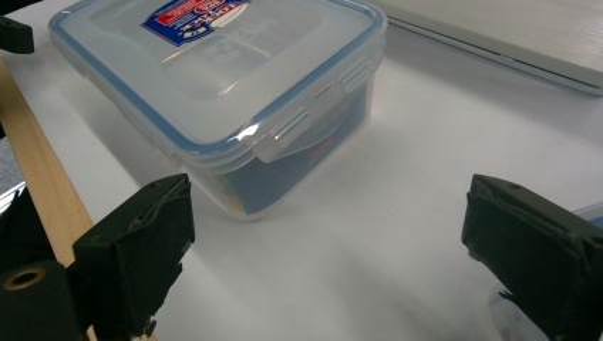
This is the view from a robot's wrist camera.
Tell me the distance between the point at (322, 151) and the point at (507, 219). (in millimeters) 117 mm.
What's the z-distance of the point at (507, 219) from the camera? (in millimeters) 76 mm.
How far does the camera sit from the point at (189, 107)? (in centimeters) 13.4 cm.
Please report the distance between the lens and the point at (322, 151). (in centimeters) 18.4 cm.
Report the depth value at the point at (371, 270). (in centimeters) 15.1 cm.
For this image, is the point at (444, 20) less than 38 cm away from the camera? Yep.
